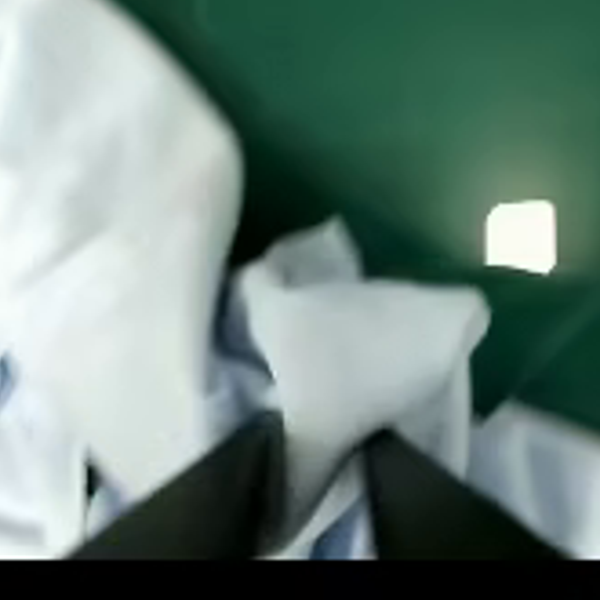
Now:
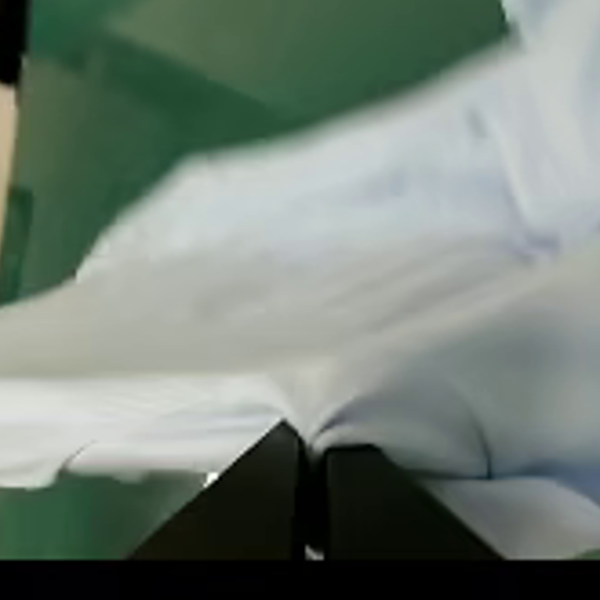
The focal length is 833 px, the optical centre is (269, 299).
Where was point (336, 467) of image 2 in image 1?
on the gripper
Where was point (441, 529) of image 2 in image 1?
on the gripper
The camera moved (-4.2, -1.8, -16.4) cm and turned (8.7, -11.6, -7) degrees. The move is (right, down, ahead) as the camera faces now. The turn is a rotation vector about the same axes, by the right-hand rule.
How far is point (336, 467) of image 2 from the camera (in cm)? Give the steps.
In image 1: it moves with the camera, so can't triangulate
Depth by eye ≈ 16.2 cm
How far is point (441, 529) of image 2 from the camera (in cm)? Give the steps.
In image 1: it moves with the camera, so can't triangulate
Depth by eye ≈ 13.3 cm
